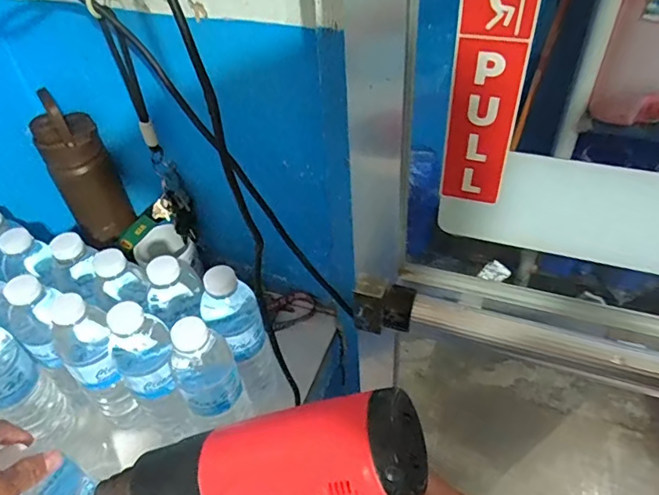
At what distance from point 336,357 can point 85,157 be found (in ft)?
1.345

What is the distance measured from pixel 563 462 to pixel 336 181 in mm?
1271

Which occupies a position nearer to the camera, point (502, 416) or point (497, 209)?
point (497, 209)

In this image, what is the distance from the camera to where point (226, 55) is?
19.61 inches

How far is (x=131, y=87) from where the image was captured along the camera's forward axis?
550 millimetres

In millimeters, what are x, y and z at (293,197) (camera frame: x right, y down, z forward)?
(-42, -59, 603)

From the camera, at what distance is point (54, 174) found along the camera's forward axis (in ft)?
2.011

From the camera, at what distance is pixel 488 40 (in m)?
0.346

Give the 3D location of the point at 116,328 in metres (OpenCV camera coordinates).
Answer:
(-0.195, 0.074, 0.462)

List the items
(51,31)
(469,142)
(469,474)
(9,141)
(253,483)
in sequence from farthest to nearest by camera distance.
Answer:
(469,474), (9,141), (51,31), (469,142), (253,483)

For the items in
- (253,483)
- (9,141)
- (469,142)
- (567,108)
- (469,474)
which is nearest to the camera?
(253,483)

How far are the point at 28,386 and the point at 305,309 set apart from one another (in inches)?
13.29

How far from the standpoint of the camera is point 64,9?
20.70 inches

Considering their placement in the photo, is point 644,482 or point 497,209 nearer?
point 497,209

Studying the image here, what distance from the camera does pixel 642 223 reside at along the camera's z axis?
1.340 feet

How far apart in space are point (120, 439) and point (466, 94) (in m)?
0.528

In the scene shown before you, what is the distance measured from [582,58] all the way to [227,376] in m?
1.071

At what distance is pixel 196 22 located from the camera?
47.9 centimetres

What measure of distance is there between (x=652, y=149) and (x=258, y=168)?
3.792 feet

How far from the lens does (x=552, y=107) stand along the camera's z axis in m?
1.260

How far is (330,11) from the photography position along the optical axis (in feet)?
1.299

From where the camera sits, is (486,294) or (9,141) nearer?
(486,294)

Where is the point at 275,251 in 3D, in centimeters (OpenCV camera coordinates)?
(-7.5, 0.5, 69.6)
